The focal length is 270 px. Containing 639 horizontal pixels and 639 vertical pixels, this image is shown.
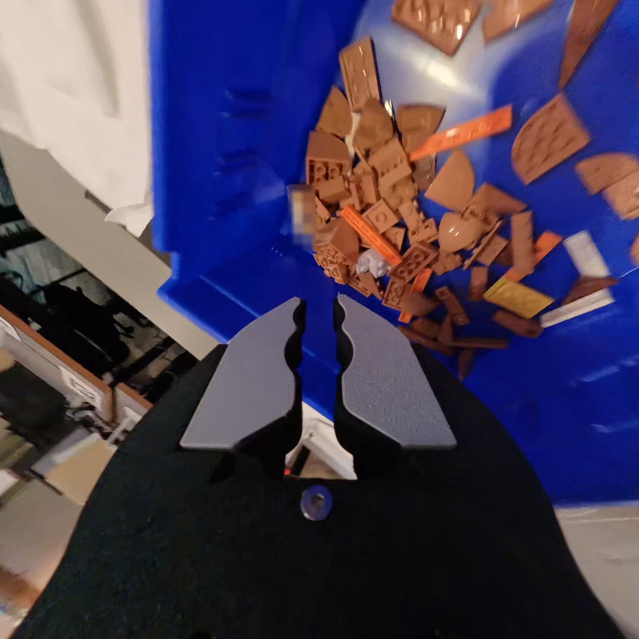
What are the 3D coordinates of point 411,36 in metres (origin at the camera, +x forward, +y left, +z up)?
(0.121, -0.042, 0.127)

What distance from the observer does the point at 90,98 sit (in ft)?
0.57

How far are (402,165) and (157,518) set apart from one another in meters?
0.16

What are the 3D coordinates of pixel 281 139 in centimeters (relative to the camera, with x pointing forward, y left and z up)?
(14.1, 2.0, 9.5)

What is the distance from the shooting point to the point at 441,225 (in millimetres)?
154

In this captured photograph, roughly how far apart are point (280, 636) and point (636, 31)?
199 millimetres

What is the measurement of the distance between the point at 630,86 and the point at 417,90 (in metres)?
0.08

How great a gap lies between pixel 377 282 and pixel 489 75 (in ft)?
0.38

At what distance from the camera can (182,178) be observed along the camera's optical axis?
4.27 inches

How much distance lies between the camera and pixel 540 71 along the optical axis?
111mm

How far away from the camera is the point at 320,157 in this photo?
0.494 ft

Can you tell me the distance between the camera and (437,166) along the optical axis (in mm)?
145

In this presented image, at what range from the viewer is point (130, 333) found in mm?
1827

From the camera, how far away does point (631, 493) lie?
95 mm

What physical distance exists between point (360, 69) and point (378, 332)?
5.15 inches

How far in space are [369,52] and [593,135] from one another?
10.5cm

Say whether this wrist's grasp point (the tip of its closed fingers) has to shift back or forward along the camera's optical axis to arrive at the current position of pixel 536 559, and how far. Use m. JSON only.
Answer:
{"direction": "back", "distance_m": 0.099}

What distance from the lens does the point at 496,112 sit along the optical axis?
0.12 m

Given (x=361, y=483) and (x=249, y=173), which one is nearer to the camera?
(x=361, y=483)

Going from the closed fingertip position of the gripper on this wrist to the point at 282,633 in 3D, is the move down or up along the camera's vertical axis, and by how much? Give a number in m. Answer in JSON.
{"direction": "down", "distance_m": 0.052}

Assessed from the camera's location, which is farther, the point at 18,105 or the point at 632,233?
the point at 18,105

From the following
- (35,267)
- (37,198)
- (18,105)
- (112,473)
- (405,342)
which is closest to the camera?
(112,473)

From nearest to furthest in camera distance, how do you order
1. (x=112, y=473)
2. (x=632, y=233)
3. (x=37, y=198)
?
(x=112, y=473)
(x=632, y=233)
(x=37, y=198)

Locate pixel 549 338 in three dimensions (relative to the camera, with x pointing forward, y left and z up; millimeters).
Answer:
(156, -134, -11)

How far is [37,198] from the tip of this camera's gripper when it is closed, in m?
0.42

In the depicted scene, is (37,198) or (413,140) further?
(37,198)

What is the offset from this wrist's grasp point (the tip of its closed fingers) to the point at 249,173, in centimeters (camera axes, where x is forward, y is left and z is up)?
(-0.6, 3.5, 6.6)
